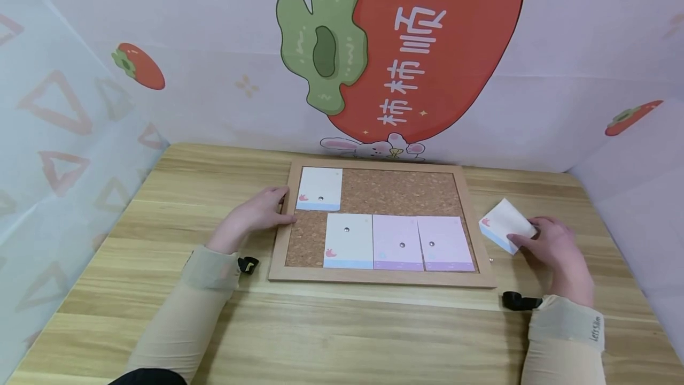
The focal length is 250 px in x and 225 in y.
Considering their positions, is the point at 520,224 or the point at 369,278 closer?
the point at 369,278

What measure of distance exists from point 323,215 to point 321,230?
3.5cm

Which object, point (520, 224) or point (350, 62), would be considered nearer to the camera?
point (350, 62)

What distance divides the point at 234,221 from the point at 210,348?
0.718 ft

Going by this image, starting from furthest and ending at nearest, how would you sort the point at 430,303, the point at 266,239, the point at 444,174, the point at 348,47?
the point at 444,174, the point at 266,239, the point at 430,303, the point at 348,47

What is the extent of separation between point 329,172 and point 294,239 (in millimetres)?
189

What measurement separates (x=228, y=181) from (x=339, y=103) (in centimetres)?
30.7

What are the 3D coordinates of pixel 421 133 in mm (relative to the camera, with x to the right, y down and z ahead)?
(149, -134, 514)

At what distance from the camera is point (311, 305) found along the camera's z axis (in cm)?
42.3

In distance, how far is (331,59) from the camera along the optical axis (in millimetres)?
393

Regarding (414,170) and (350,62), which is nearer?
(350,62)

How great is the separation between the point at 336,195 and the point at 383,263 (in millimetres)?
181

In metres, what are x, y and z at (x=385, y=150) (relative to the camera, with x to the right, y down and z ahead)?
(0.083, -0.104, 0.565)

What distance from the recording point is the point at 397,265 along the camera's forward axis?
45.2 cm

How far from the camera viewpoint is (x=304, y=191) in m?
0.536

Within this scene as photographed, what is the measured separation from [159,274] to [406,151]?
547mm

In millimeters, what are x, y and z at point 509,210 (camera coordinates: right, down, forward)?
(334, 41, 522)

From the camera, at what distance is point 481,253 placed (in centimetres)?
47.4

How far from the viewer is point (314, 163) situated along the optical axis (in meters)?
0.587

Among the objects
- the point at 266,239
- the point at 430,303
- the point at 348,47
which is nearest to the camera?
the point at 348,47

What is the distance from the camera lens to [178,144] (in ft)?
2.024

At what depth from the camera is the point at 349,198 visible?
533 mm

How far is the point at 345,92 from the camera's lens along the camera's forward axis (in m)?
0.442
